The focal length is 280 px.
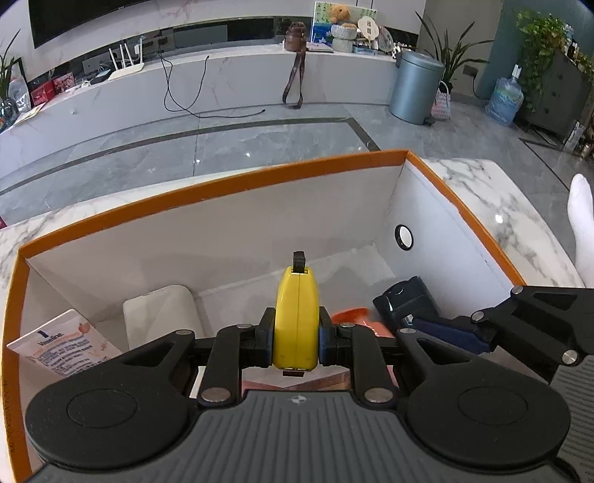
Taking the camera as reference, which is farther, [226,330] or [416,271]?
[416,271]

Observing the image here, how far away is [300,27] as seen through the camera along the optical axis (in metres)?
1.07

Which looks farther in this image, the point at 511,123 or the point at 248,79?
the point at 511,123

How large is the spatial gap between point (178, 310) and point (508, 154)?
201.4 cm

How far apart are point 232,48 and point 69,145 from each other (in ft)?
3.54

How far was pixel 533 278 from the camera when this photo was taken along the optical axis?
26.5 centimetres

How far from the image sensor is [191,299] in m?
0.21

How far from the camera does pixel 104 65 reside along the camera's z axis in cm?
100.3

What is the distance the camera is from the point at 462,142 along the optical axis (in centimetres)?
133.8

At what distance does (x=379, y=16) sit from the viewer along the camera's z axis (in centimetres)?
120.0

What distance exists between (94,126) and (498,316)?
1704mm

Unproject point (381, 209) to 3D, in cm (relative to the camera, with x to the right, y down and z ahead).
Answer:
(7.2, -3.3, 23.0)

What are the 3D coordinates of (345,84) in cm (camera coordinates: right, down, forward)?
(26.2, -91.2, 133.7)

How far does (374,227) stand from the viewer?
0.812ft

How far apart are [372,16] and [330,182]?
172.2 cm

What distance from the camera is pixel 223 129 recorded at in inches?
46.07

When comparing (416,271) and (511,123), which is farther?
(511,123)

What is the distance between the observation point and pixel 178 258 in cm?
18.3

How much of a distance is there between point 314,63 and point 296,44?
14.4cm

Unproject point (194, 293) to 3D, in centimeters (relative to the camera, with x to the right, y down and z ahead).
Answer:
(-8.8, 3.8, 22.3)

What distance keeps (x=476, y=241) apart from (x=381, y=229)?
10.9 cm

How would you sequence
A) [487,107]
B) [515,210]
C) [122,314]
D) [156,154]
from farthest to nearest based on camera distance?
1. [487,107]
2. [156,154]
3. [515,210]
4. [122,314]

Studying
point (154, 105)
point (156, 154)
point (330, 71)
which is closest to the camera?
point (156, 154)
